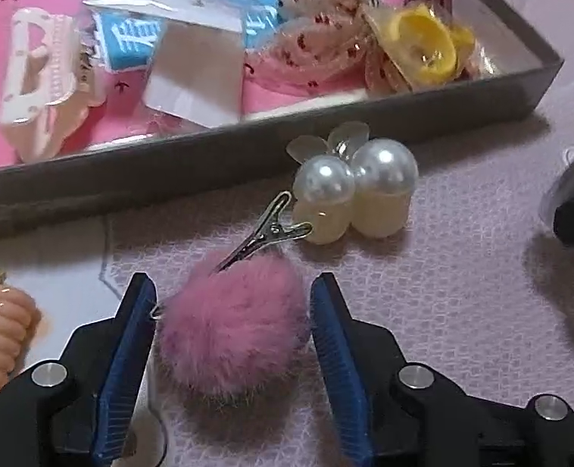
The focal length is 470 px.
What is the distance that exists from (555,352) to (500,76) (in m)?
0.12

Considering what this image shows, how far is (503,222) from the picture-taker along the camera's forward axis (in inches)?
7.39

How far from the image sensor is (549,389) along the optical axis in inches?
5.93

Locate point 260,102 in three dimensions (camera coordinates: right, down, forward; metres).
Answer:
(-0.011, -0.058, 0.200)

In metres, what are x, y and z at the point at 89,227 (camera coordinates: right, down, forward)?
(-0.070, -0.001, 0.156)

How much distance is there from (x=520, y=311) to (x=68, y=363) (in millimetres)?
158

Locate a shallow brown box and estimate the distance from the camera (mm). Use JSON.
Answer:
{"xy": [247, 163], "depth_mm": 162}

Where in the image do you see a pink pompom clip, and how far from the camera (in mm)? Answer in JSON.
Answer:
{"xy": [232, 333], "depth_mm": 100}

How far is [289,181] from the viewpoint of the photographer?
0.584 ft

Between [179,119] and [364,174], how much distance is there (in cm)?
7.3

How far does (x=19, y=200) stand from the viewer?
0.13 meters

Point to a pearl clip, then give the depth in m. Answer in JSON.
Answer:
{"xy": [357, 189], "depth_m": 0.151}

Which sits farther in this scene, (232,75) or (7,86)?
(232,75)

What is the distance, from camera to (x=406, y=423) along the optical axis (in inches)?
3.02

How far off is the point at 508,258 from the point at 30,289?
0.595 ft

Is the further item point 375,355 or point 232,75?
point 232,75

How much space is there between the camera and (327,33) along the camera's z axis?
19.6cm

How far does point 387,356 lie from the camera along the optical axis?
9.3 cm

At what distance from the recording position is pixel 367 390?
0.08 m

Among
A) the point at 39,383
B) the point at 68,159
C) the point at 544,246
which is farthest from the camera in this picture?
the point at 544,246
